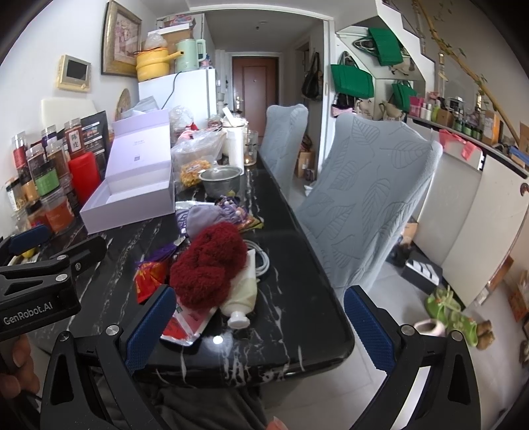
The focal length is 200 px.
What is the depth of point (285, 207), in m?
0.419
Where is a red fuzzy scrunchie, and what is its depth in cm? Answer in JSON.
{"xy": [204, 269], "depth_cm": 20.0}
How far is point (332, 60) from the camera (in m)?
1.423
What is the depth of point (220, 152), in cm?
64.5
